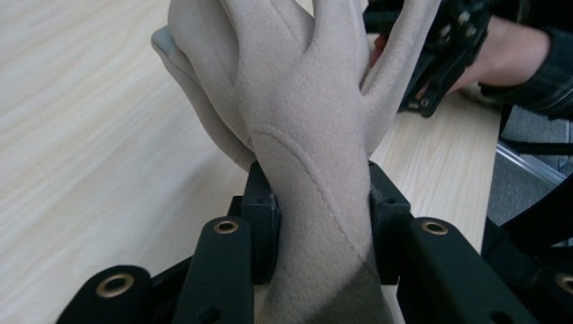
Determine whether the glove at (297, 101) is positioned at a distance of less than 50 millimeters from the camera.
no

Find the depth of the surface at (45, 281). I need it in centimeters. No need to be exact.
17 centimeters

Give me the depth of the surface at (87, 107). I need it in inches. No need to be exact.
9 inches

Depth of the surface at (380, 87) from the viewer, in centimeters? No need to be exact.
10 centimeters

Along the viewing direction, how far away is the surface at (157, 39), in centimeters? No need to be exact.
12 centimeters

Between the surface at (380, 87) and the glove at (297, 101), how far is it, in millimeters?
35 millimeters

